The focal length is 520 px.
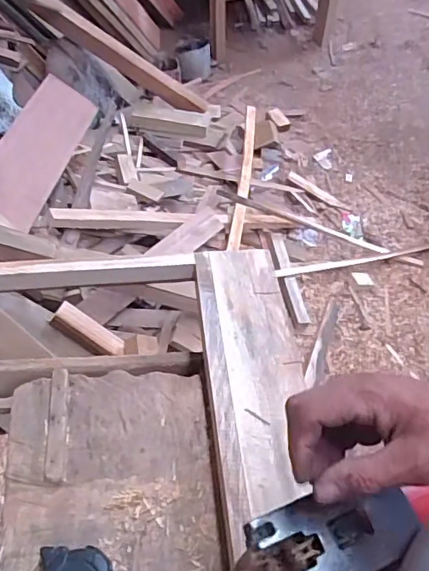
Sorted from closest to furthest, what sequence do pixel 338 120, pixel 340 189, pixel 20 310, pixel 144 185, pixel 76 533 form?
pixel 76 533, pixel 20 310, pixel 144 185, pixel 340 189, pixel 338 120

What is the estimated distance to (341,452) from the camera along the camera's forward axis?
1.371ft

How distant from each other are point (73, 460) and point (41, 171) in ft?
3.34

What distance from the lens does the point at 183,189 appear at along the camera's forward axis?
5.740ft

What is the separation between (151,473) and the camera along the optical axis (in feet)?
2.19

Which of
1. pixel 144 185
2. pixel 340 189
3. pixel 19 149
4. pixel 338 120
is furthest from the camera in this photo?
pixel 338 120

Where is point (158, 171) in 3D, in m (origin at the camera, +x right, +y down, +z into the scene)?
(-0.200, -0.408, 1.830)

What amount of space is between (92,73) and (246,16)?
1100mm

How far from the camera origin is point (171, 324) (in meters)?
1.40

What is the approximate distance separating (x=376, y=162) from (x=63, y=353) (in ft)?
5.50

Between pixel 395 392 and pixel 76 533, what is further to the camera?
pixel 76 533

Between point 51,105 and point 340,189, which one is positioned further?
point 340,189

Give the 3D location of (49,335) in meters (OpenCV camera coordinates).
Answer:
(-0.361, 0.109, 1.113)

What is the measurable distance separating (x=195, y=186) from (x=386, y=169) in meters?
0.90

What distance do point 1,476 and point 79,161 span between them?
125.6 centimetres

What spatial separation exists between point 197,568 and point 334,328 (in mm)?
1123

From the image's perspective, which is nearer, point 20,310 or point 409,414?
point 409,414

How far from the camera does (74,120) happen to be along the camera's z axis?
1.53m

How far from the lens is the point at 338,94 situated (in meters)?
2.57

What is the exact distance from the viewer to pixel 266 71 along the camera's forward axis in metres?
2.67

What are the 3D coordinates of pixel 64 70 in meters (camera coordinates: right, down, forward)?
(-0.573, -0.821, 1.928)

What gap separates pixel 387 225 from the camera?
2.01m

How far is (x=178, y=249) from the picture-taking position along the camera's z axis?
1.47 m
